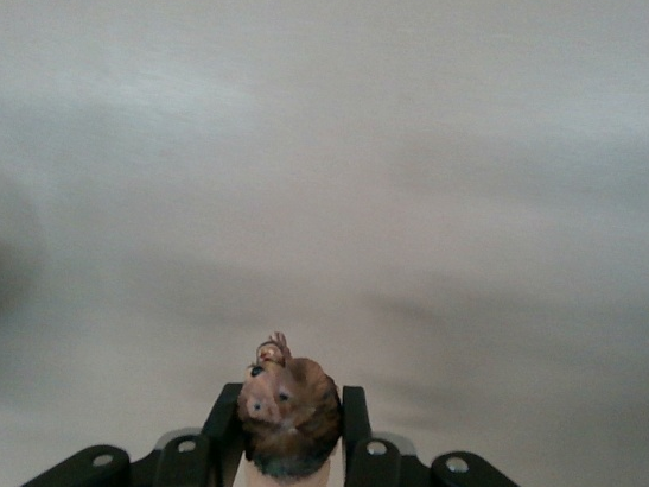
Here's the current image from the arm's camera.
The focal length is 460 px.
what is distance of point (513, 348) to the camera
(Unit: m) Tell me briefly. Point (513, 348) lies at roughly 0.270 m from the camera.
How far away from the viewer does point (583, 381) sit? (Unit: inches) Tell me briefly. The estimated depth of point (583, 381) from the camera is 10.6 in.
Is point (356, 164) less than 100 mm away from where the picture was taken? Nope.
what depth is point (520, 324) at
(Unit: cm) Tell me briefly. From the lens, point (520, 324) is about 26.7 cm away.
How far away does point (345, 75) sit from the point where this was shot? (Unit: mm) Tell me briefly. In camera coordinates, point (345, 75) has a depth of 248 mm.
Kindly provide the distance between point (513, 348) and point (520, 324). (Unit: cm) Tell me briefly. The real-world distance between point (513, 348) and point (520, 324) is approximately 1.5 cm.
